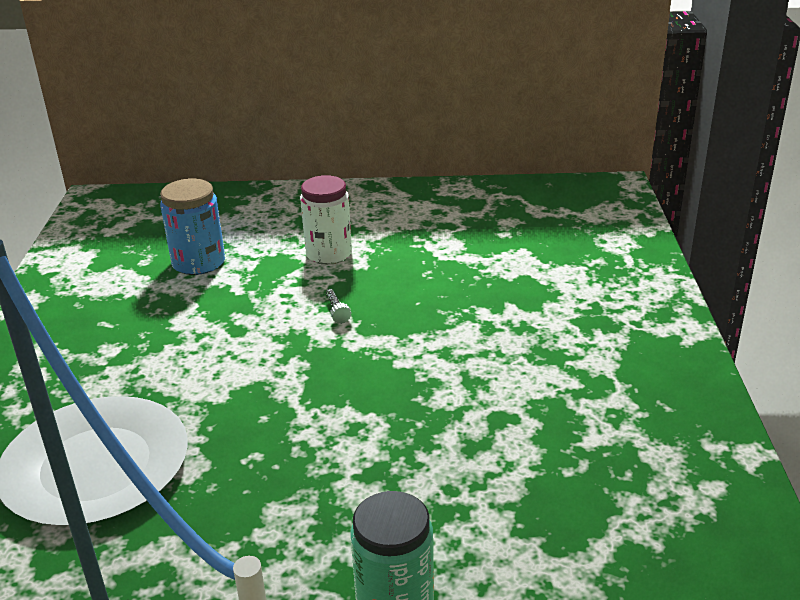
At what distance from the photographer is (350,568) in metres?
1.000

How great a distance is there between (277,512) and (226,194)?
80.5cm

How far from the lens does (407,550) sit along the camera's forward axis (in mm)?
878

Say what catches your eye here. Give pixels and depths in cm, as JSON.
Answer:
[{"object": "bolt", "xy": [338, 308], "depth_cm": 136.0}]

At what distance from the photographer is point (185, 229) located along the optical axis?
1.449m

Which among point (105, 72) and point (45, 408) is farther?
point (105, 72)

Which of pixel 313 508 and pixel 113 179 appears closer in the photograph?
pixel 313 508

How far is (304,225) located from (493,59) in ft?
1.491

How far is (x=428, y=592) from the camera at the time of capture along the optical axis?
36.54 inches

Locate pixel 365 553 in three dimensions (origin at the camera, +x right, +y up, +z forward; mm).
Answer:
(-32, -234, 887)

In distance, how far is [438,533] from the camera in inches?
40.83

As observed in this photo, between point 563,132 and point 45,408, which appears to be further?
point 563,132

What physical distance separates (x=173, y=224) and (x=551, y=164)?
2.301 feet

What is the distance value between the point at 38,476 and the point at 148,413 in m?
0.148

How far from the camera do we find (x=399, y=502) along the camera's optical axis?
91.6cm

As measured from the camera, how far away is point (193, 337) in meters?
1.359

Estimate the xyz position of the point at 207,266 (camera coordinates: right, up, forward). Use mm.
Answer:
(-299, 52, 1492)

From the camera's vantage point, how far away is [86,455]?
115.2 centimetres
